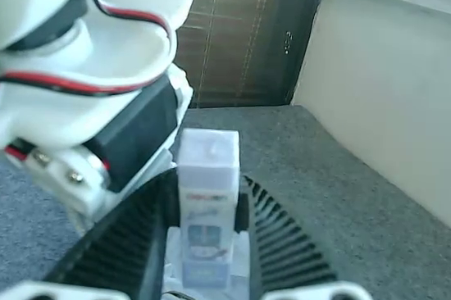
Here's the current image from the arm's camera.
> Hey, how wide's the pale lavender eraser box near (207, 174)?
17 millimeters
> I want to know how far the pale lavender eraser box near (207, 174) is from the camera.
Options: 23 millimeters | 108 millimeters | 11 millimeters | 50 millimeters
108 millimeters
